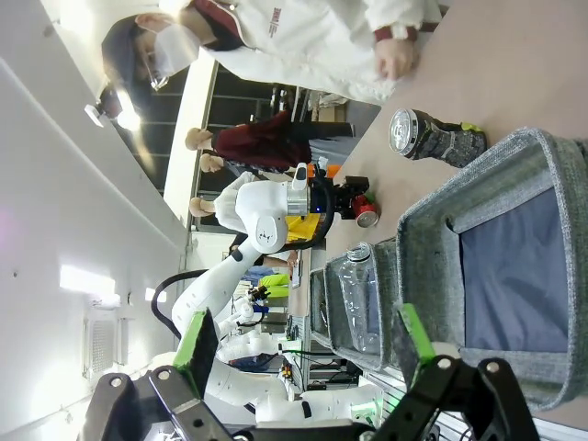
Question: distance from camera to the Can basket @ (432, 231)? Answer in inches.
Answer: 18.0 inches.

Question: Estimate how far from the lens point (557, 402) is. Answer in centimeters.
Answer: 15.6 centimeters.

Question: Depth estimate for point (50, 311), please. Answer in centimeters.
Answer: 184.1 centimeters.

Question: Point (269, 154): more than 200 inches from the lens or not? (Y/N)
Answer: N.

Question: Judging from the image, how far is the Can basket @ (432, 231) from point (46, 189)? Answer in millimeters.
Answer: 2412 millimeters.

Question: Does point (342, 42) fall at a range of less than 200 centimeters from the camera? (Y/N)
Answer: Y.

